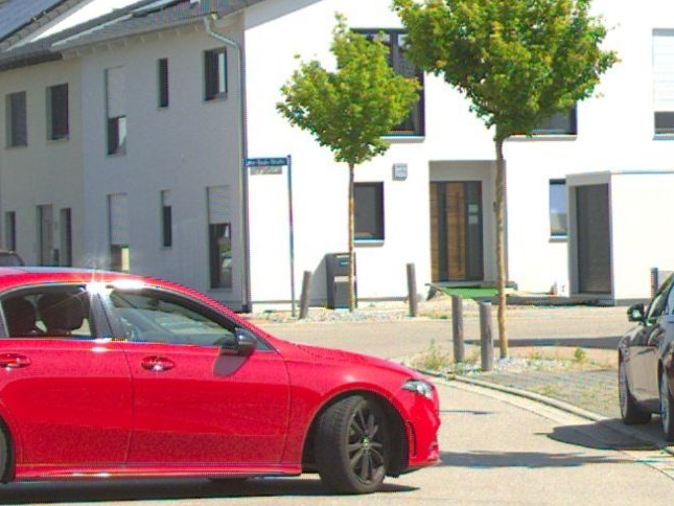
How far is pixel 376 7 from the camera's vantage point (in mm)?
72328

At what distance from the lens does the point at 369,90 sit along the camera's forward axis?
209 feet

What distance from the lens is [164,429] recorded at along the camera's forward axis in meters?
21.7

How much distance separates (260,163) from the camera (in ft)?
238

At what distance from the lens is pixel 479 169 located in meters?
73.9

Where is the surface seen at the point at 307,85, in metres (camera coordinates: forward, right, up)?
(71.86, -0.58, 3.34)

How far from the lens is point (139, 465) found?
21.6 metres

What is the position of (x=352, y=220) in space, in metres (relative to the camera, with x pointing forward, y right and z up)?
(72.17, 0.31, 0.67)

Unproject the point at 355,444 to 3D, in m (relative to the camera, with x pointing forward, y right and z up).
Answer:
(22.41, 0.12, -1.19)

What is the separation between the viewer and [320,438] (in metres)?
22.2

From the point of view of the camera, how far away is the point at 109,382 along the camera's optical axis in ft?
70.5

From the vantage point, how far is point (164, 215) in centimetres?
7910
